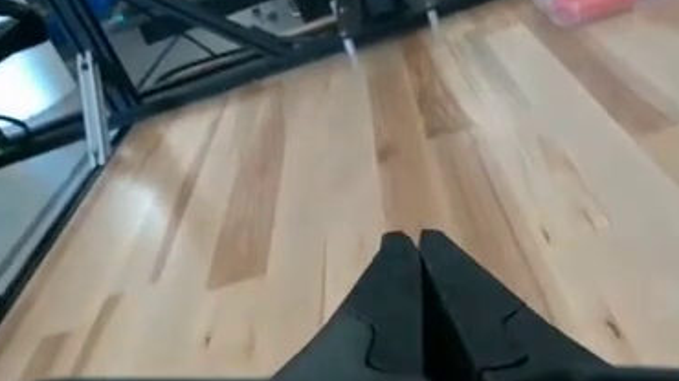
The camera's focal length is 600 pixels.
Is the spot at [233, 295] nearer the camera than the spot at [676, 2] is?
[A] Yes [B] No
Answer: [A]
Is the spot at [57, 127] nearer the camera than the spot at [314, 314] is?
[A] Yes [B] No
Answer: [B]
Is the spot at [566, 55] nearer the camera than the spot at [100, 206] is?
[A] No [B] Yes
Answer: [B]
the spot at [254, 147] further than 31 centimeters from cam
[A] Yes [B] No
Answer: [A]
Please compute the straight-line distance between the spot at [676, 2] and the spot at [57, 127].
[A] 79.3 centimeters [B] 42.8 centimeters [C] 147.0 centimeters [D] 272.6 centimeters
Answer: [A]
